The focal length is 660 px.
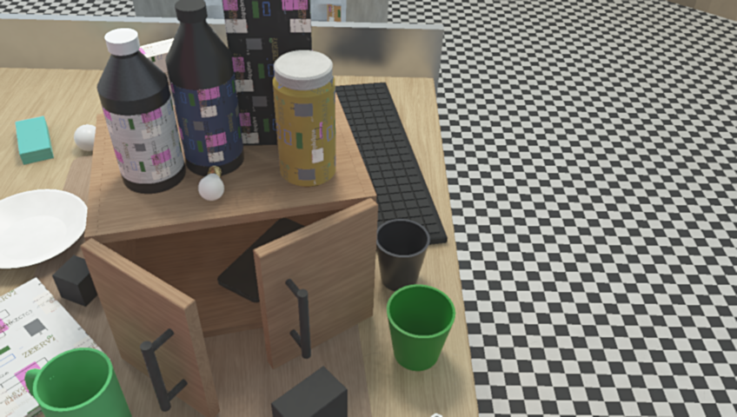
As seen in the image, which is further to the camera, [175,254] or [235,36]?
[175,254]

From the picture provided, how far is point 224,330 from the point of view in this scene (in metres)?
0.816

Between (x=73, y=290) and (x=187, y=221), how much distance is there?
9.71 inches

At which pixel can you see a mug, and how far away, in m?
(77, 386), 0.695 m

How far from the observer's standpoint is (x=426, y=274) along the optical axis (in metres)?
0.905

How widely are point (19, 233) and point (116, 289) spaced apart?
363 mm

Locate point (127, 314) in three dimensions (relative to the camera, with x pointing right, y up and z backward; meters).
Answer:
(-0.253, -0.112, -0.695)

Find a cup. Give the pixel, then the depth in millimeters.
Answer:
[401,243], 893 millimeters

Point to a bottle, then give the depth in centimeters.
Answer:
(140, 116), 66.0 centimeters

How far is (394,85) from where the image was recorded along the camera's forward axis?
127.7 cm

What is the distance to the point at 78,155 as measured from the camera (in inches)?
42.84

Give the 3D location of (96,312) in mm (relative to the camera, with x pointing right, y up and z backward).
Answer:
(-347, -132, -842)

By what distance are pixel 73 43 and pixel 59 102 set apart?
0.132 m

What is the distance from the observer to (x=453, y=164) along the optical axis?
2518mm

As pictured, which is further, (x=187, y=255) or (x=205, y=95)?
(x=187, y=255)

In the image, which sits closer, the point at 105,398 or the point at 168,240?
the point at 105,398

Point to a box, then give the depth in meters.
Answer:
[34,140], 1.078 meters

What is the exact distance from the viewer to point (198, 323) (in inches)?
24.92

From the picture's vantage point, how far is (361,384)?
2.530ft

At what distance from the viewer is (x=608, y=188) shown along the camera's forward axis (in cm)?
243.0

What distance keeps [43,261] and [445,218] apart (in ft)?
1.869
